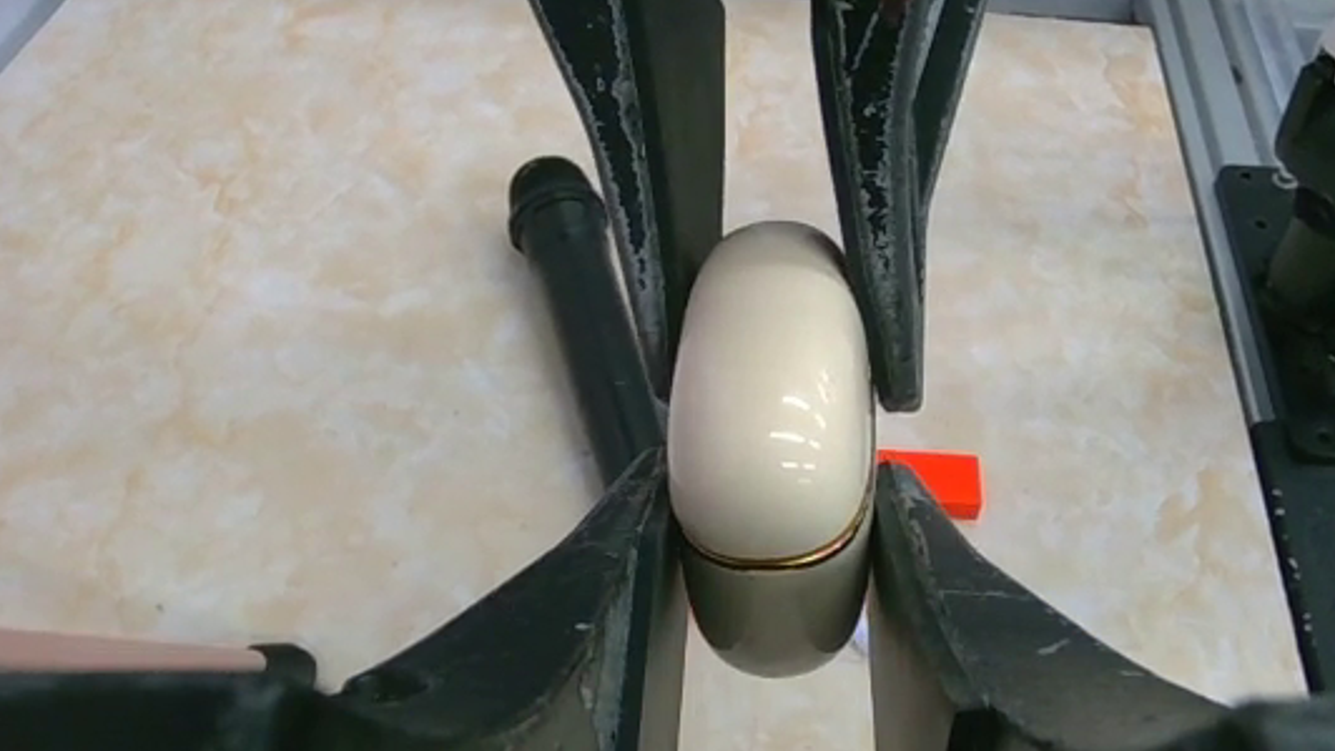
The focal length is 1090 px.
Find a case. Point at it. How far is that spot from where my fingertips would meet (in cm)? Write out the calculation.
Where the fingertips would meet: at (772, 490), depth ≈ 14.9 cm
Case: at (774, 405), depth ≈ 11.6 cm
Ahead = object depth - fingertip depth = 11.6 - 14.9 = -3.3 cm
Right of the fingertips ≈ 0.0 cm
Down from the fingertips ≈ -1.3 cm
Total distance = √(ahead² + right² + down²) = √((-3.3)² + 0.0² + (-1.3)²) = 3.5 cm
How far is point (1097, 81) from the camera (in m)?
0.677
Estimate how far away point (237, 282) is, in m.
0.544
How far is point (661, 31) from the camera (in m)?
0.128
